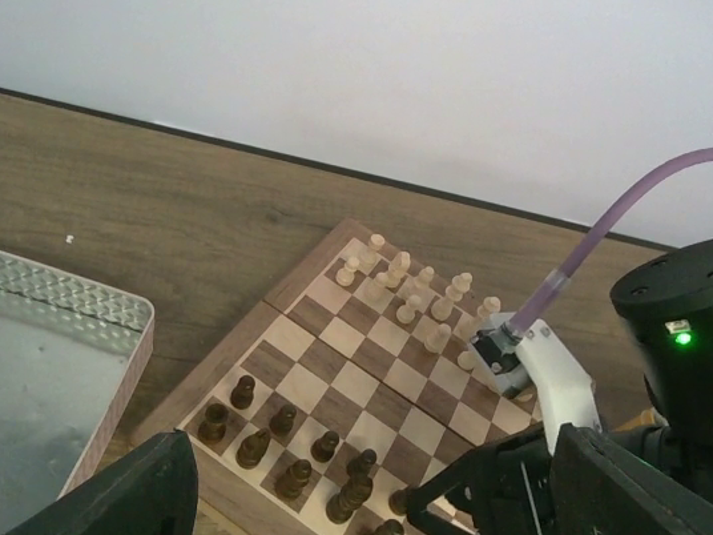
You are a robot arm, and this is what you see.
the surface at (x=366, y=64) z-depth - 53.7 cm
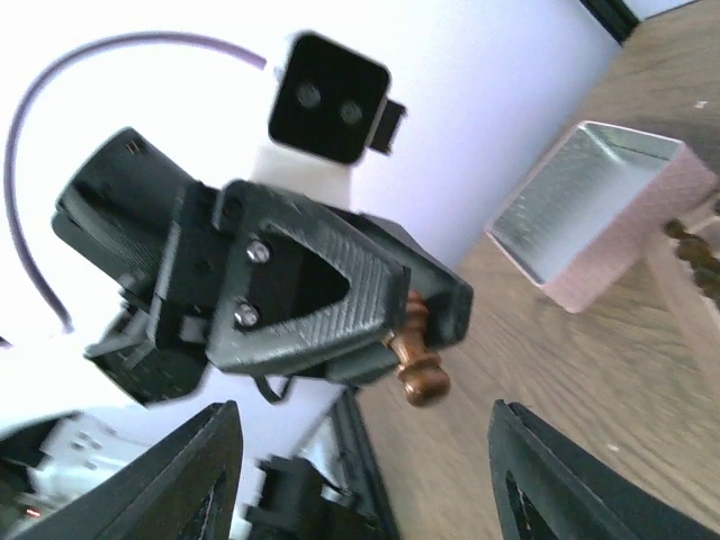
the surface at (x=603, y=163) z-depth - 51.7 cm
